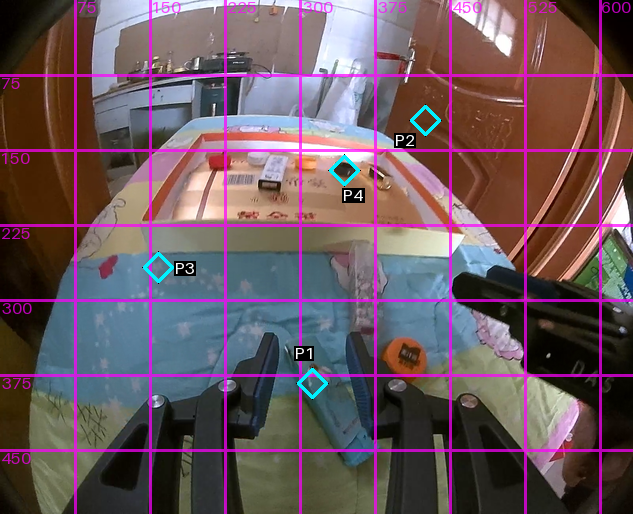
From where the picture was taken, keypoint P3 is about 163 millimeters away.
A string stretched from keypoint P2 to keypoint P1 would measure 968 millimeters.
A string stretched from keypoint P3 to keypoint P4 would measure 251 millimeters.
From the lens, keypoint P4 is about 299 millimeters away.
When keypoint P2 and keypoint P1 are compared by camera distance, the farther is keypoint P2.
